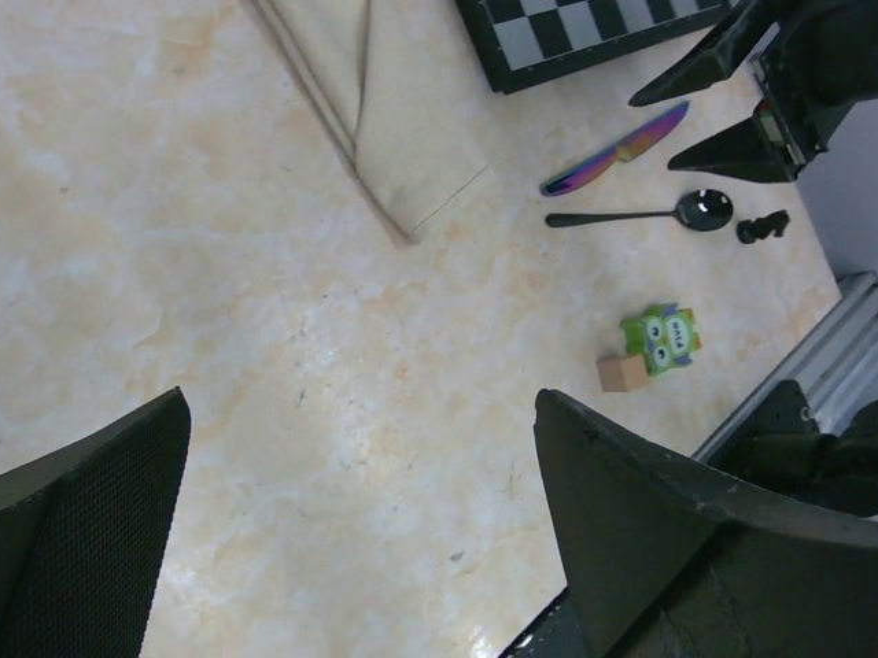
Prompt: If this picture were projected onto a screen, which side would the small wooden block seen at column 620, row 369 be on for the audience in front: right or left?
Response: right

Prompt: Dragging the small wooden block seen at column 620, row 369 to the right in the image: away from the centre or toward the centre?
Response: away from the centre

